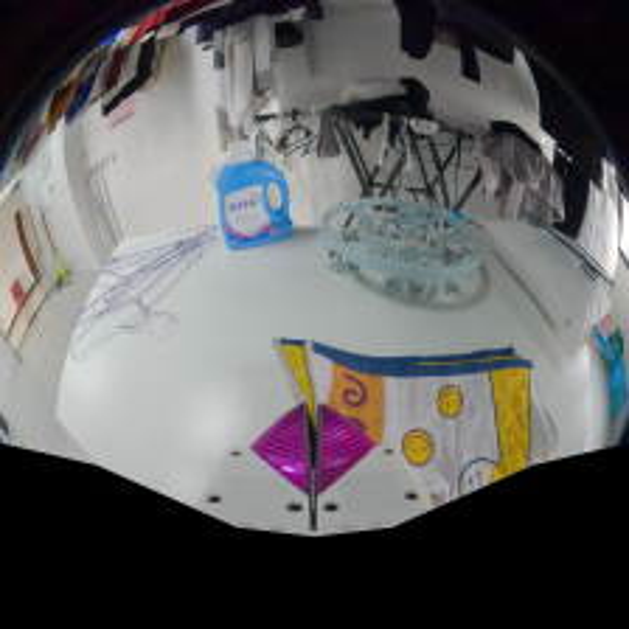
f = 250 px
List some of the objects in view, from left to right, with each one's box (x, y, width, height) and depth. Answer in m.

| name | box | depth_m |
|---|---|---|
| blue detergent bottle | [216, 140, 76, 110] | 0.447 |
| black drying rack | [256, 107, 227, 106] | 1.284 |
| gray hanging garment | [317, 110, 23, 47] | 1.017 |

